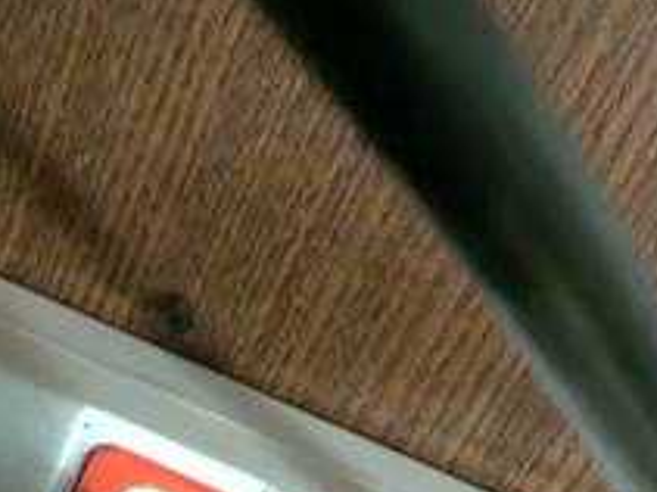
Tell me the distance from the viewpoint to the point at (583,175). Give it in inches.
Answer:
about 4.2 in
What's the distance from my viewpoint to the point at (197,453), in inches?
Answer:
about 3.9 in
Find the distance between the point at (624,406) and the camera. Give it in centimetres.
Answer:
about 11.5 cm
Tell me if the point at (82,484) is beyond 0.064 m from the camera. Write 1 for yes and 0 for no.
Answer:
1
